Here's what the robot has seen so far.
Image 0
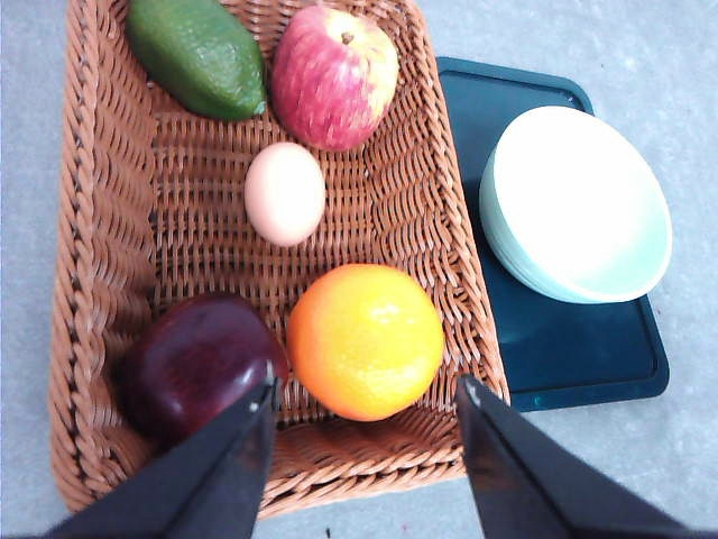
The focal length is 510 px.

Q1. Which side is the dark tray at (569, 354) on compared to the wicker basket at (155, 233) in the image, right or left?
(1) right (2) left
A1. 1

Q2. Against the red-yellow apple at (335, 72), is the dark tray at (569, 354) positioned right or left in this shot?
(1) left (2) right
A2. 2

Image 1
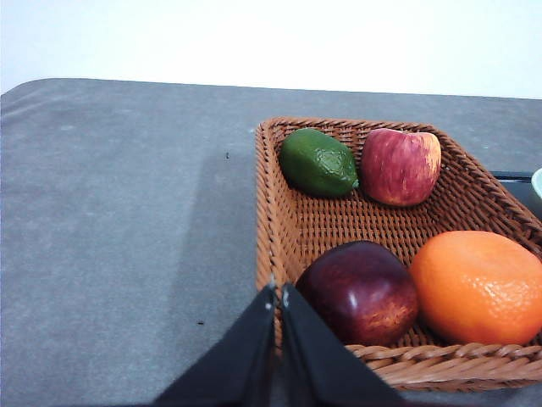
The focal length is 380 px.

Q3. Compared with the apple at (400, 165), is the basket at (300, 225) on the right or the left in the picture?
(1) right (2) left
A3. 2

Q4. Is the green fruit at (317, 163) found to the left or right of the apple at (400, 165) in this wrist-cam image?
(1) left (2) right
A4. 1

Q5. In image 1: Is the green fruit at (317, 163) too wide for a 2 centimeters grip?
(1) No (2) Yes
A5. 2

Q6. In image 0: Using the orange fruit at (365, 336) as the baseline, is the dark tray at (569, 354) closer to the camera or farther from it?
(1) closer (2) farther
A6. 2

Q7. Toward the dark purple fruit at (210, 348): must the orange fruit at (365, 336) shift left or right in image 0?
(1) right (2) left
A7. 2

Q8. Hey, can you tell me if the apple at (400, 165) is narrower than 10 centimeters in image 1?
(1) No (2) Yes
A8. 2

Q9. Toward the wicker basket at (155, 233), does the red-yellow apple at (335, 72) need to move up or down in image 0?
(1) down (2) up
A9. 1

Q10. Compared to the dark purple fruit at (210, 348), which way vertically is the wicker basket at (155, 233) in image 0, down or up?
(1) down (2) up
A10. 2

